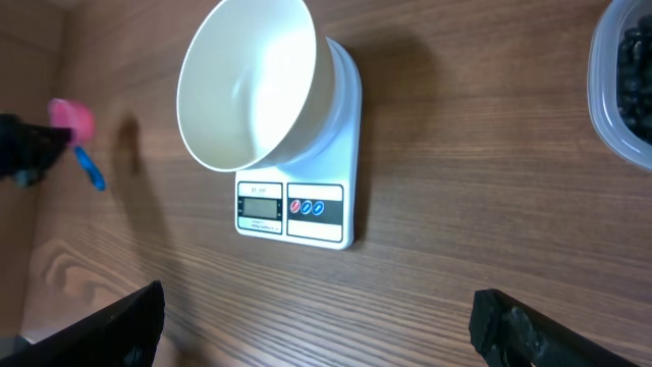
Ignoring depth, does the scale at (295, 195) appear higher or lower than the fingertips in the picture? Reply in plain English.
In the picture, the scale at (295, 195) appears higher than the fingertips.

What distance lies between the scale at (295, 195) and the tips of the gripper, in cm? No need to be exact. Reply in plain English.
About 25 cm from the scale.

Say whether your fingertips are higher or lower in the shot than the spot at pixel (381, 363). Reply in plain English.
In the shot, the fingertips appear higher than the spot at pixel (381, 363).

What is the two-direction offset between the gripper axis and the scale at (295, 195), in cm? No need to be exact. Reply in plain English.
The gripper should go 3 cm to the left and 8 cm down.

